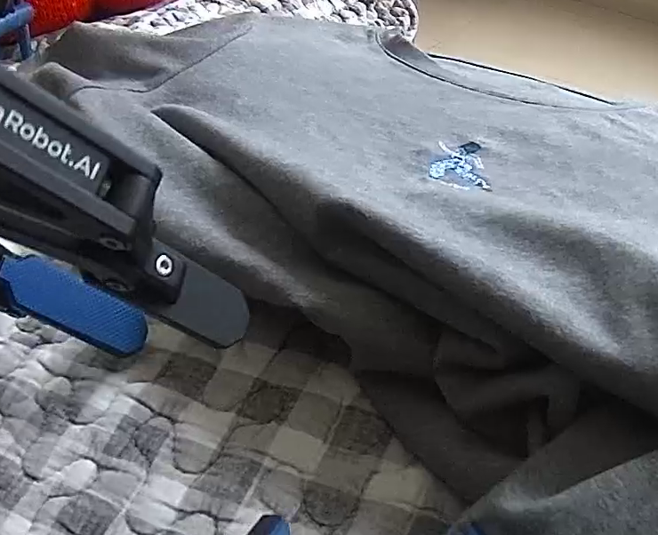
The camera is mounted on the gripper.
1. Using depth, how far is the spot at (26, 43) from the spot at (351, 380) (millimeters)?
~433 mm
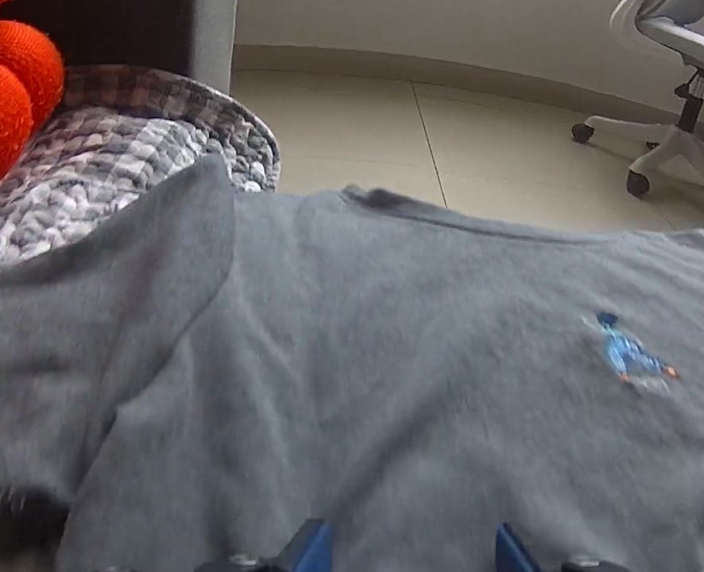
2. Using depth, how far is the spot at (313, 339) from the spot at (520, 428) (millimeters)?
~81 mm
